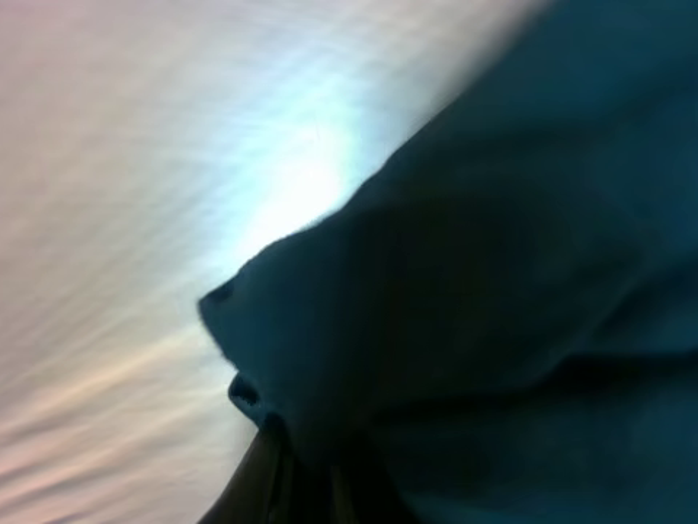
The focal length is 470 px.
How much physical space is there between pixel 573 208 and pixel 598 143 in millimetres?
15

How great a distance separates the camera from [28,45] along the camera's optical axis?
115mm

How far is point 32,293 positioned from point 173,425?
52mm

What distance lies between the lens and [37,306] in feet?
0.394

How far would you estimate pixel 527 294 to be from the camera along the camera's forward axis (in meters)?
0.116

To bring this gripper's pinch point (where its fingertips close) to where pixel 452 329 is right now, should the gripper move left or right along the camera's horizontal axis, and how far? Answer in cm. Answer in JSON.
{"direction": "right", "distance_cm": 3.3}

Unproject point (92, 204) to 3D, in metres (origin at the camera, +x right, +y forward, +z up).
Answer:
(-0.067, 0.117, 0.015)

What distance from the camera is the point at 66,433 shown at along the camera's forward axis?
0.403ft

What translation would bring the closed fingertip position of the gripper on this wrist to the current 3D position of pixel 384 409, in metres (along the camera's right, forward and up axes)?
(0.017, 0.026, -0.003)

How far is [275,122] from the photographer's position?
0.113 metres

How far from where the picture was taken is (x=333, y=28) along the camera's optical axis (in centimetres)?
11.1

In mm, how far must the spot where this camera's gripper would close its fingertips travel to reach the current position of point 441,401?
42

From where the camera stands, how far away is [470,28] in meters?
0.110

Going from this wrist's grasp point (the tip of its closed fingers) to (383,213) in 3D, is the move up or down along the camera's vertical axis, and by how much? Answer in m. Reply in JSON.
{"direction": "up", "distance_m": 0.046}

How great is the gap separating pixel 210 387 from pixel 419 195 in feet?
0.234

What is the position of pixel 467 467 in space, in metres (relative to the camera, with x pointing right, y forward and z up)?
(0.030, 0.124, -0.053)

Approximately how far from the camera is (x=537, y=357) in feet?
0.396

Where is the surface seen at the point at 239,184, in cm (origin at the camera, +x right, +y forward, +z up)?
(-2.7, 11.5, 1.9)

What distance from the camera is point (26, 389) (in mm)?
122

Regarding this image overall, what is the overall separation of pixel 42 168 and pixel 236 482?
0.331ft

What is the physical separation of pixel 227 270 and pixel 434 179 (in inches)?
2.14

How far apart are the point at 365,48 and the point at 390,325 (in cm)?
6.6
